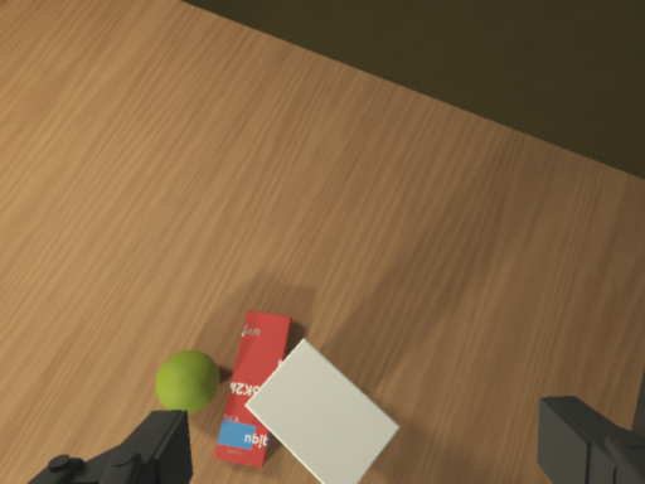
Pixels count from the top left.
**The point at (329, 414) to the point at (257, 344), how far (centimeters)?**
22.2

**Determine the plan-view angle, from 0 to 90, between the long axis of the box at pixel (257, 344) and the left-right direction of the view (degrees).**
81

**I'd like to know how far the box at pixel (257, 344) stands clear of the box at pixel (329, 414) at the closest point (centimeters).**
0.6

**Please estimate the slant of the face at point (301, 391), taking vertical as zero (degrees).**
90

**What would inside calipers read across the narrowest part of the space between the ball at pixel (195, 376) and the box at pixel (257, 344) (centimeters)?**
1.0

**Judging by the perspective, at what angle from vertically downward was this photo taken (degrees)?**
19

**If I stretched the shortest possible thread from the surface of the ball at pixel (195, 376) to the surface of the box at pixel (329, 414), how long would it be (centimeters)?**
6.0

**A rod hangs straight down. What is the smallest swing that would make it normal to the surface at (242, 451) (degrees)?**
0

